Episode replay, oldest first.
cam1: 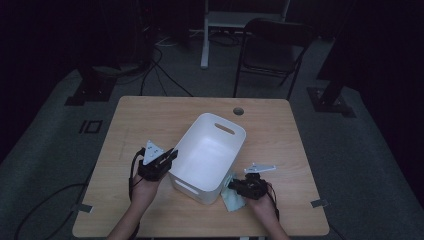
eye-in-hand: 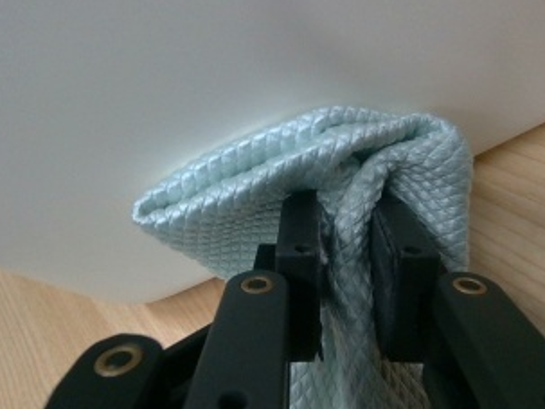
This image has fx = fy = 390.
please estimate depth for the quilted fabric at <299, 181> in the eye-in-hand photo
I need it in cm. 9.4
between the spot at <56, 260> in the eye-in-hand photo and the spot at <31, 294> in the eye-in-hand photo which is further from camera spot at <31, 294> in the eye-in-hand photo
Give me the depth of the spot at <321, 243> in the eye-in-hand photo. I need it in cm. 8.5
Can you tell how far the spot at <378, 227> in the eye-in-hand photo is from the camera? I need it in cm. 8.6
